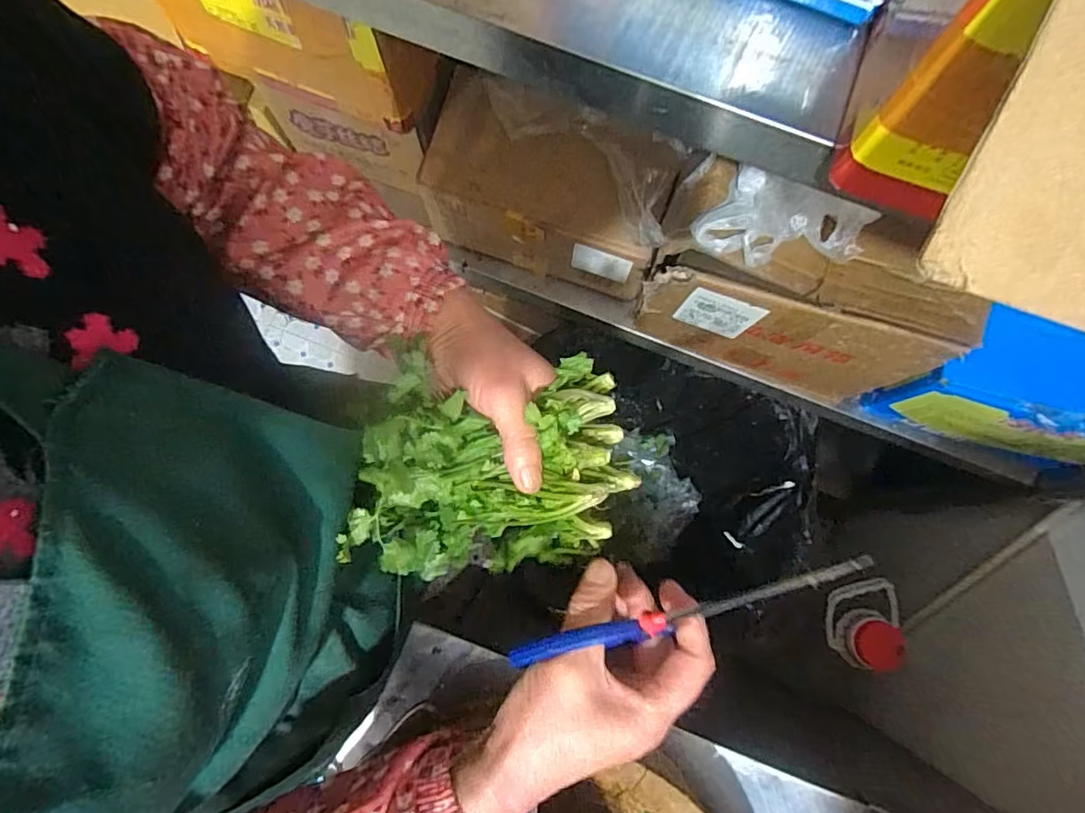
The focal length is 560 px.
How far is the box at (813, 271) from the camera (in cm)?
67.1
